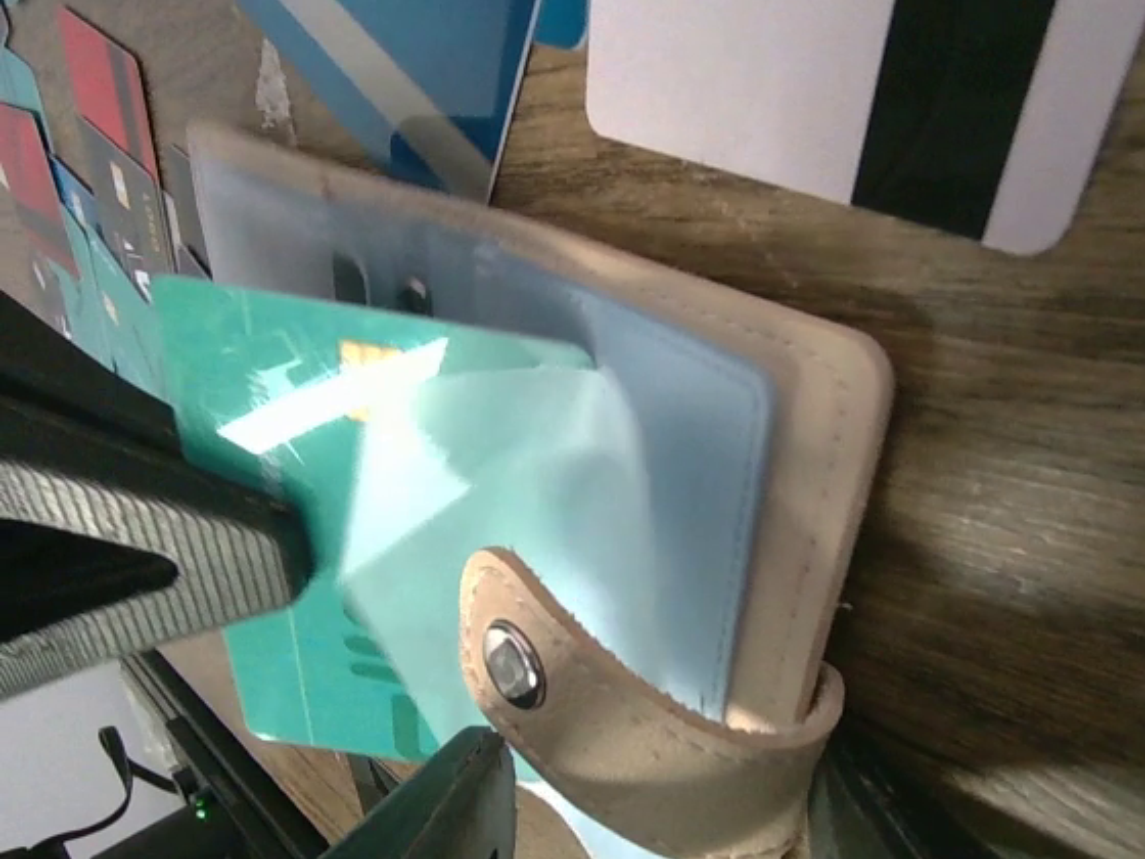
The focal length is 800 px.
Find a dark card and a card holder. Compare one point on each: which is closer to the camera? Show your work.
Dark card: at (133, 225), depth ≈ 22.0 cm
Card holder: at (546, 281), depth ≈ 9.5 cm
Compare the depths: 9.5 < 22.0
Closer: card holder
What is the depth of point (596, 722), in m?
0.078
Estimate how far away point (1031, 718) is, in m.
0.076
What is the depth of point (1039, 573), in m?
0.071
